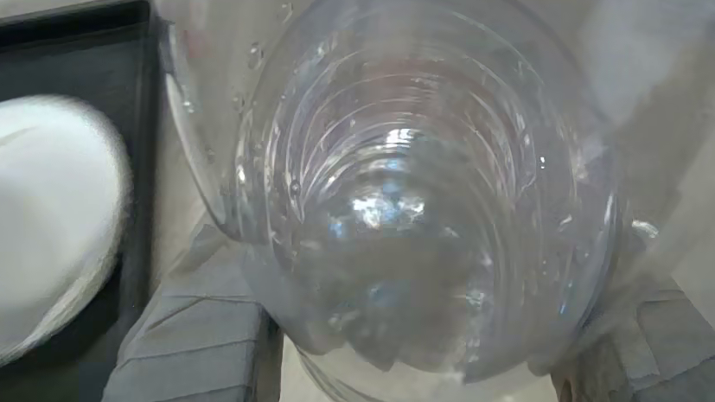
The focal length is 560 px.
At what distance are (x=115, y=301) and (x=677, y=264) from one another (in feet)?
0.693

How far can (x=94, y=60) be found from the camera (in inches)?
10.29

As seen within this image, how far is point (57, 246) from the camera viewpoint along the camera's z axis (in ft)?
0.728

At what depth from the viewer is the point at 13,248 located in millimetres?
224

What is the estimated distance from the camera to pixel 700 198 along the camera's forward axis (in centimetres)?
20.8

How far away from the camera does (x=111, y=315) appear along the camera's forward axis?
0.214 m

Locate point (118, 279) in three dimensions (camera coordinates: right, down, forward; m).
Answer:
(-0.094, 0.031, 0.220)

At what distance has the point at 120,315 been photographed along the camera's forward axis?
0.702 feet

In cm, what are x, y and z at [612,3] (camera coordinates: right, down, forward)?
(11.4, -8.8, 24.5)

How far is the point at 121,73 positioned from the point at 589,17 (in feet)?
0.708

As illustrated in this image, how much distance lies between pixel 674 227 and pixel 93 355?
0.221 meters

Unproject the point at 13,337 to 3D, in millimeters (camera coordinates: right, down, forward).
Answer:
(-129, 51, 210)

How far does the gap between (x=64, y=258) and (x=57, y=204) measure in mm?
25

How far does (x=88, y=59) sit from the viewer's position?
0.860ft

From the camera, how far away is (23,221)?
22.8 centimetres

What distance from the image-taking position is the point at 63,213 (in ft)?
0.745

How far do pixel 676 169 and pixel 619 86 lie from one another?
0.042 meters
